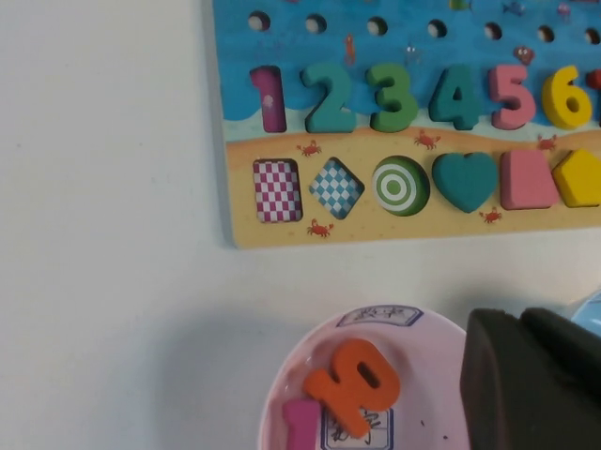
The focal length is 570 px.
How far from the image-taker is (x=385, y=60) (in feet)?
1.098

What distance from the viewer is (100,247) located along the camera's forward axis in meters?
0.275

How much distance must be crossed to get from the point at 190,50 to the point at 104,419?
0.193m

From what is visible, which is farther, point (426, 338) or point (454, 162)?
point (454, 162)

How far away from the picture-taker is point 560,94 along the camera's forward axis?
349mm

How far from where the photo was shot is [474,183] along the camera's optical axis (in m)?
0.322

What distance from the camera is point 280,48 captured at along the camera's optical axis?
0.319 m

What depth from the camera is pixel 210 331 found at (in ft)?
0.913

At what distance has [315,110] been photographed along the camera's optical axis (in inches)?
12.17

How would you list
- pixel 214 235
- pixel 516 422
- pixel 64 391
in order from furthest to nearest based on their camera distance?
1. pixel 214 235
2. pixel 64 391
3. pixel 516 422

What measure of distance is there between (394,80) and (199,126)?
0.113 m

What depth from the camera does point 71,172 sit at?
0.281 metres

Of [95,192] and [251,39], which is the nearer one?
[95,192]

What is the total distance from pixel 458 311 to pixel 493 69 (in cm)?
14.8

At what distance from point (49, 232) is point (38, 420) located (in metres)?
0.084

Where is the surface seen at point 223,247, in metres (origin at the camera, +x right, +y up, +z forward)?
(-0.040, -0.008, 0.289)

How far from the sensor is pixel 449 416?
0.287 m

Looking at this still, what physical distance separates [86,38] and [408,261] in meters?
0.207

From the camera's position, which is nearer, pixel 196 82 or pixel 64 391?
pixel 64 391

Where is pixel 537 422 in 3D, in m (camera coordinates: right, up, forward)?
(0.029, -0.024, 0.071)

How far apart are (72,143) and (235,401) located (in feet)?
0.490

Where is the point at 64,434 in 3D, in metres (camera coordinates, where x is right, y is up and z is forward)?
(-0.104, -0.090, 0.253)

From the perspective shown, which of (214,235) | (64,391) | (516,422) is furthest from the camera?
(214,235)
